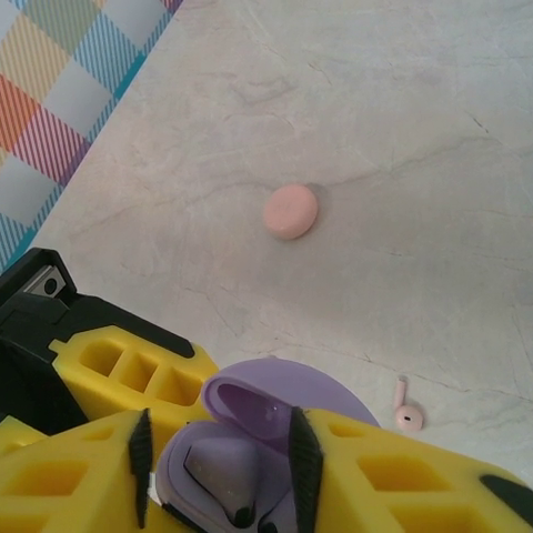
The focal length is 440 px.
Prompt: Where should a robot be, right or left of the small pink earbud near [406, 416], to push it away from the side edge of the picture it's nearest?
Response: right

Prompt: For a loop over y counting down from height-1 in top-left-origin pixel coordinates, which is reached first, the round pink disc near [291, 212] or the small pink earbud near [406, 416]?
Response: the small pink earbud

